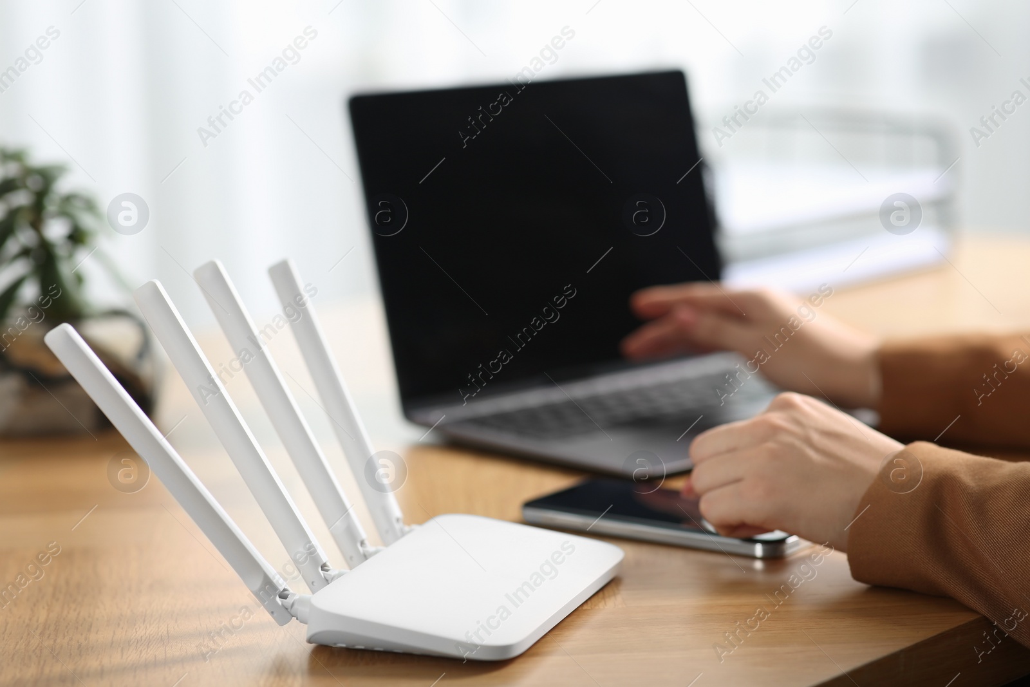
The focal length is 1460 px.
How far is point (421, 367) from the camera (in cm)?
90.9
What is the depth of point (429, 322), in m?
0.909
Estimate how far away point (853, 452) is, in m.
0.713
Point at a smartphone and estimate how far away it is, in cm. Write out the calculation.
Position in the image: (648, 518)
Opposite edges: (526, 501), (808, 545)
Size in the image = sqrt((808 - 526)**2 + (545 - 501)**2) = 285 px
Real size ~ 14.5 cm
Depth = focal length * real size / size in the image = 1460 * 14.5 / 285 = 74.3 cm
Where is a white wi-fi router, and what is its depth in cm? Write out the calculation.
Position in the image: (387, 582)
Opposite edges: (58, 326), (535, 640)
Size in the image = sqrt((535 - 58)**2 + (640 - 326)**2) = 571 px
Real size ~ 25.8 cm
Depth = focal length * real size / size in the image = 1460 * 25.8 / 571 = 66.0 cm
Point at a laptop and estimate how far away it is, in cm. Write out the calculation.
Position in the image: (544, 266)
Opposite edges: (461, 89), (646, 476)
Size in the image = sqrt((646 - 461)**2 + (476 - 89)**2) = 429 px
Real size ~ 27.6 cm
Depth = focal length * real size / size in the image = 1460 * 27.6 / 429 = 93.9 cm
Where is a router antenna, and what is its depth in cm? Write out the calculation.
Position in the image: (234, 434)
Opposite edges: (144, 286), (324, 586)
Size in the image = sqrt((324 - 144)**2 + (586 - 286)**2) = 350 px
Real size ~ 15.8 cm
Depth = focal length * real size / size in the image = 1460 * 15.8 / 350 = 65.9 cm
